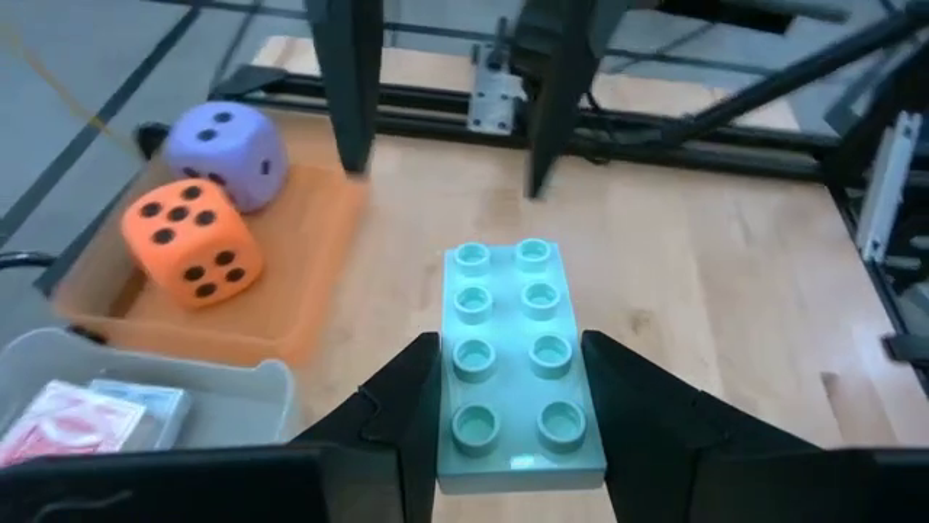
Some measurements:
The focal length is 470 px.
Q: If the gripper traveled in a straight line from the camera to each object, which trip would be longer, the blue block at x=520, y=445 or the purple die at x=224, y=146?
A: The purple die.
Q: Does the orange die at x=185, y=231 come after or before the image centre in a right-to-left scan?
A: After.
Q: Which way would a fan aimed from the blue block at x=520, y=445 at the purple die at x=224, y=146 push the air, left or right as seen by the camera?
A: Left.
Q: If you cropped inward from the left edge of this photo, which would be cut off first, the blue block at x=520, y=445 or the orange die at x=185, y=231?
A: The orange die.
Q: Which of the image's two halves, left or right, should you print if you want the purple die at x=224, y=146 in the print?
A: Left.
